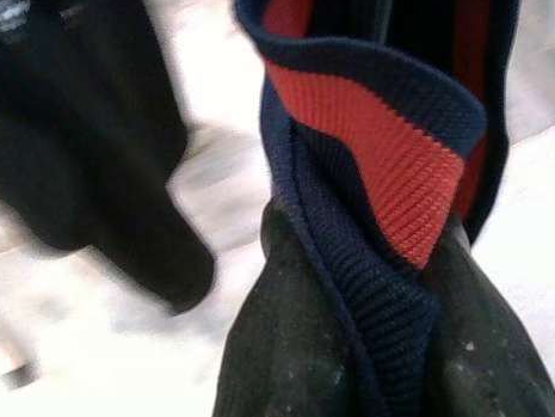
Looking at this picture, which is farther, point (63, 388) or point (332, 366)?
point (63, 388)

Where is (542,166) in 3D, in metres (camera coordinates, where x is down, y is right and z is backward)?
(-0.076, 0.487, -0.841)

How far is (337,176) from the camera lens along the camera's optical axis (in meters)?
0.063

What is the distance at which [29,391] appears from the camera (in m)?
0.779

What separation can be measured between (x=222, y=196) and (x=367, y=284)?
0.831 meters

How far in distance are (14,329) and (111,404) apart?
214mm

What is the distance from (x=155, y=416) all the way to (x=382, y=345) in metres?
0.762

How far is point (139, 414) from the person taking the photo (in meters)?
0.743

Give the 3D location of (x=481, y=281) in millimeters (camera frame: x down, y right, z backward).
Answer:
(9, 26, -61)

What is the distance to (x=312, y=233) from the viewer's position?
0.062 m

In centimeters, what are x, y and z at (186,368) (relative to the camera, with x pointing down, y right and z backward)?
(24.3, -13.6, -76.4)

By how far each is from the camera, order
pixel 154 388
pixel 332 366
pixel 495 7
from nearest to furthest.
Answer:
pixel 332 366
pixel 495 7
pixel 154 388

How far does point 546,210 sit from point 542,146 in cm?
13.5

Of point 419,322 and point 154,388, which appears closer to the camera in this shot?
point 419,322

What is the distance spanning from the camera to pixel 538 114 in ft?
2.920

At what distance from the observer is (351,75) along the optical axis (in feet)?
0.176

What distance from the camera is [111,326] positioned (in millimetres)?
811

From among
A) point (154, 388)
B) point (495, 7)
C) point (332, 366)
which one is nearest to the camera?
point (332, 366)

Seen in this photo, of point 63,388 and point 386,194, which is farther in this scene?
point 63,388

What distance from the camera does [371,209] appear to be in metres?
0.060

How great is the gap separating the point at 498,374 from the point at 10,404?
87.8 centimetres

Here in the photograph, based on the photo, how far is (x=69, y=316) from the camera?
0.828m
